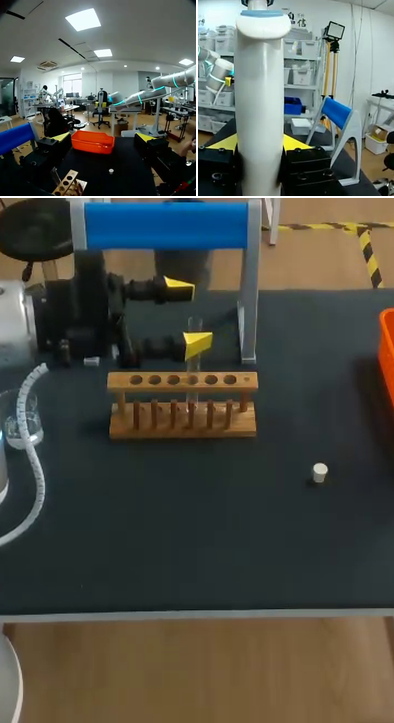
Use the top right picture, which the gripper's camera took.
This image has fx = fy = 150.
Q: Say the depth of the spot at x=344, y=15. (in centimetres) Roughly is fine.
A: 266 cm
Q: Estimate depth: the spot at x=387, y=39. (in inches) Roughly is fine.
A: 111 in
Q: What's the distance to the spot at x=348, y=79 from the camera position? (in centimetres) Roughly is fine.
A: 283 cm
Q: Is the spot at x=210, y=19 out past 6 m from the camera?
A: no
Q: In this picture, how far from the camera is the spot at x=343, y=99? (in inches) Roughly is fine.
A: 113 in
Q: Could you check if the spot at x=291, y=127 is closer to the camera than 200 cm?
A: yes
